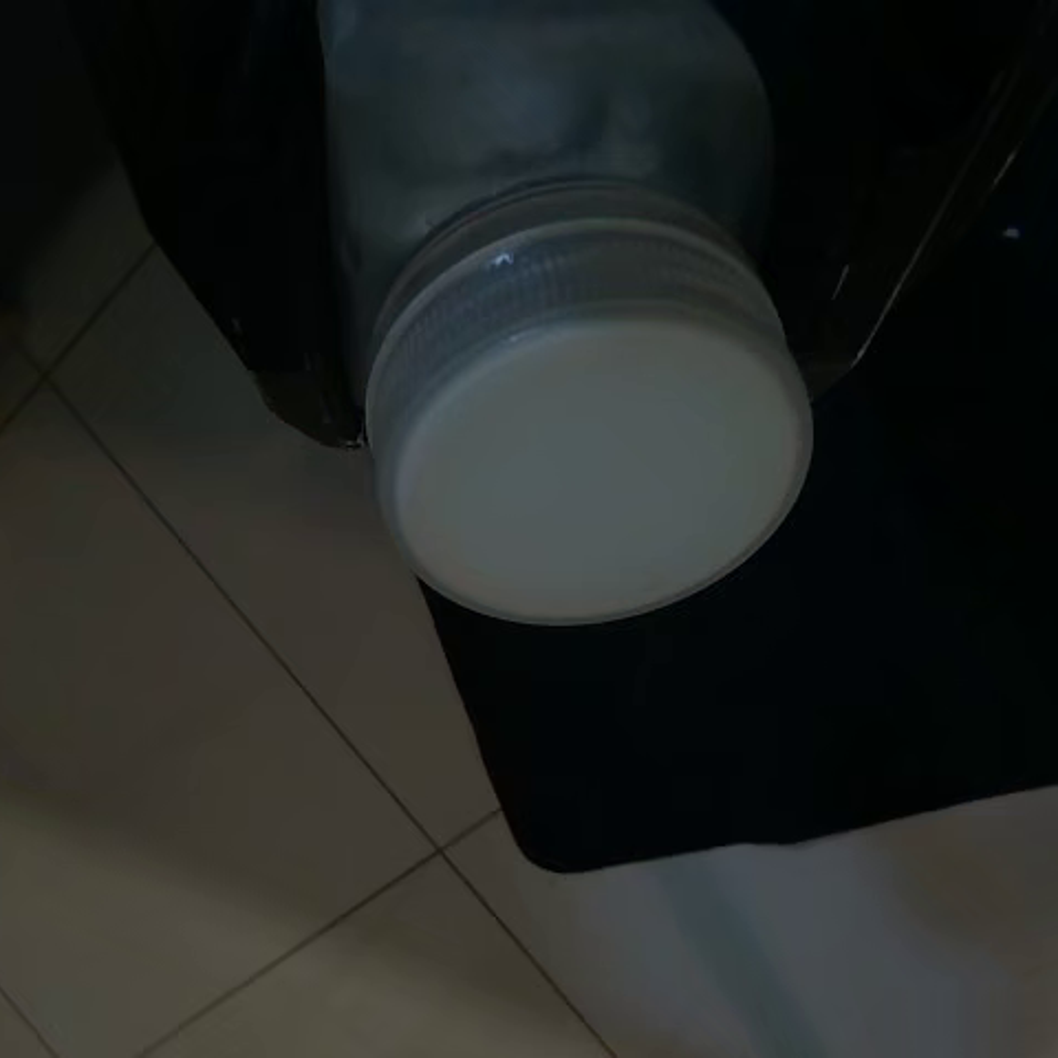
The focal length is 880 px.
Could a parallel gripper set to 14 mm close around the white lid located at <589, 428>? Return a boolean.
false
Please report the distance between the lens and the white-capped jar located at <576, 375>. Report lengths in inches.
2.3 in
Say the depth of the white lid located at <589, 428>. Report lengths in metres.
0.062 m
